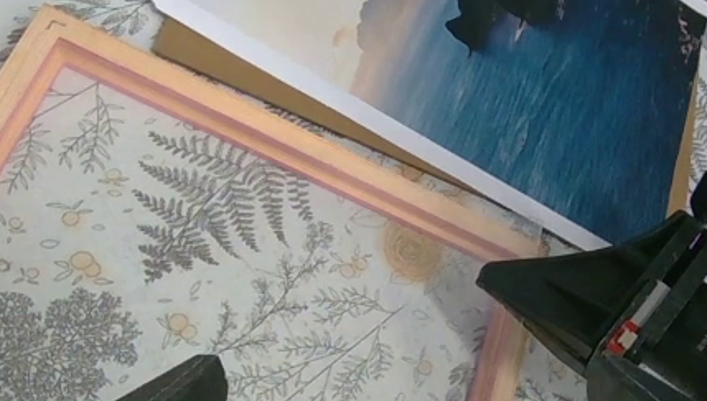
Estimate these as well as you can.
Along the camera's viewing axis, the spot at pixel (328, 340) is 0.418 m out.
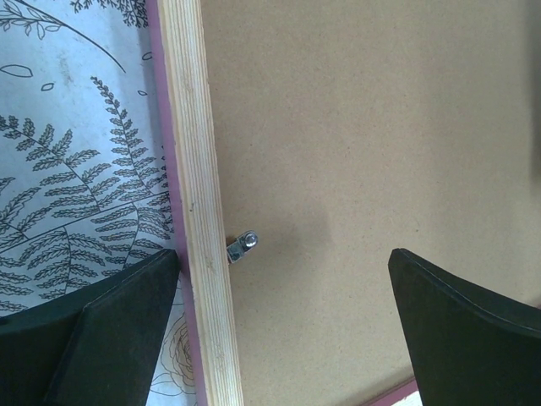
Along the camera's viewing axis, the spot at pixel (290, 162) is 0.173 m out.
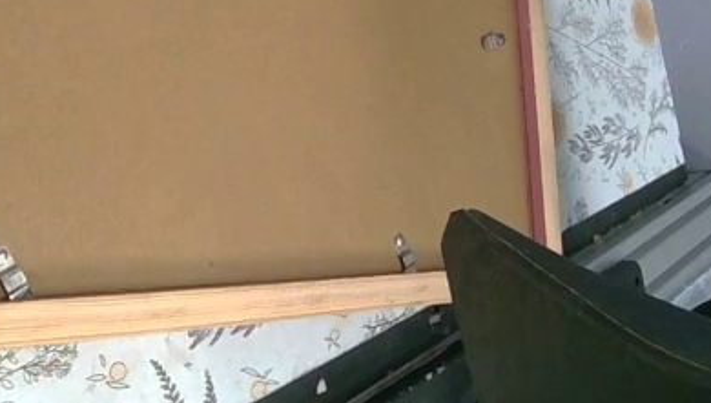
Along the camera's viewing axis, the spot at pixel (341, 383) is 0.399 m out.
